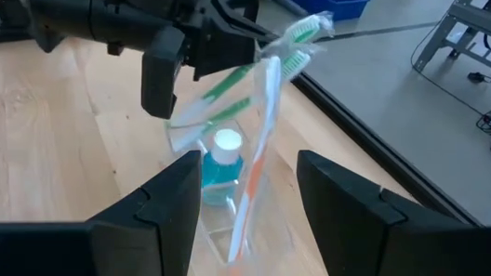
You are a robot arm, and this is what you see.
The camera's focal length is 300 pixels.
sideways offset the blue bottle seen at <220, 157> vs gripper
10 millimetres left.
Would a 60 millimetres advance of the TCP along its approach vector fall short of the blue bottle seen at <220, 157>?
Yep.
